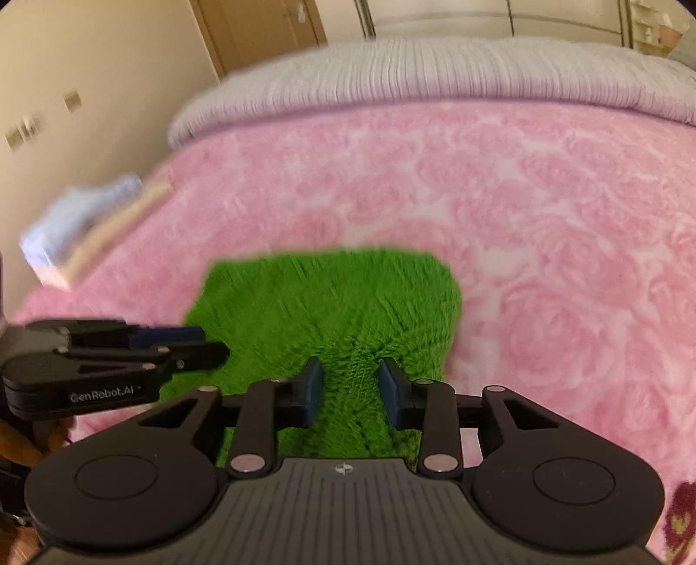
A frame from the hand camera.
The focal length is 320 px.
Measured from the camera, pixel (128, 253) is 49cm away.
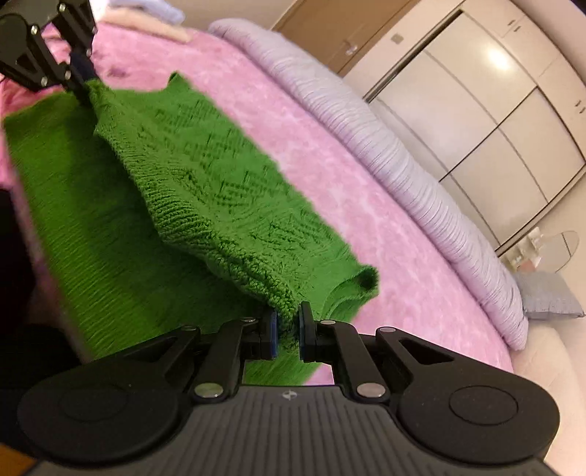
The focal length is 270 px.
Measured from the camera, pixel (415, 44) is 128cm away.
